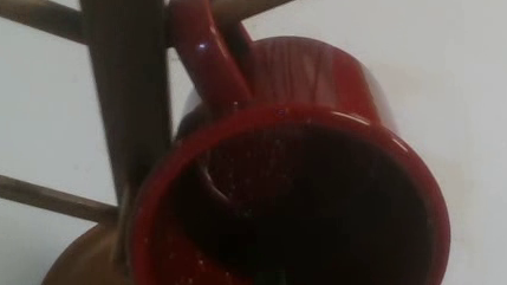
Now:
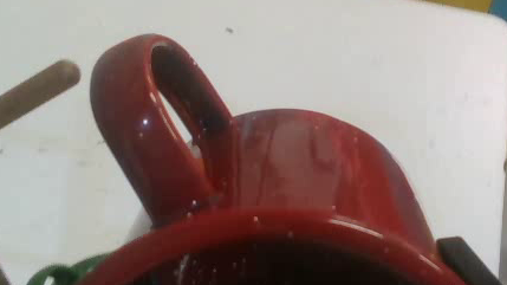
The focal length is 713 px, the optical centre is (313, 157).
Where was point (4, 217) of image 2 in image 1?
hidden
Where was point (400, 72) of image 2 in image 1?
out of view
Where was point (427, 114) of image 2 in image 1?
out of view
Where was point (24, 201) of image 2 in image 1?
hidden
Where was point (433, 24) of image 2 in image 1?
out of view
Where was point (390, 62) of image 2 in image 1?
out of view
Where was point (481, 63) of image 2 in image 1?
out of view
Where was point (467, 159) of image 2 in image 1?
out of view
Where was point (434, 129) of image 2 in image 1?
out of view
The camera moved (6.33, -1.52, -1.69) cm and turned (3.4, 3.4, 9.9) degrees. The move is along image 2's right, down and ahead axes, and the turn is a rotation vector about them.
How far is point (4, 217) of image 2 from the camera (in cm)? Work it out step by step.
In image 1: hidden, so can't triangulate
Depth by eye ≈ 53.4 cm
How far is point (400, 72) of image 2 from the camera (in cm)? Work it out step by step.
In image 1: out of view, so can't triangulate
Depth by eye ≈ 66.2 cm
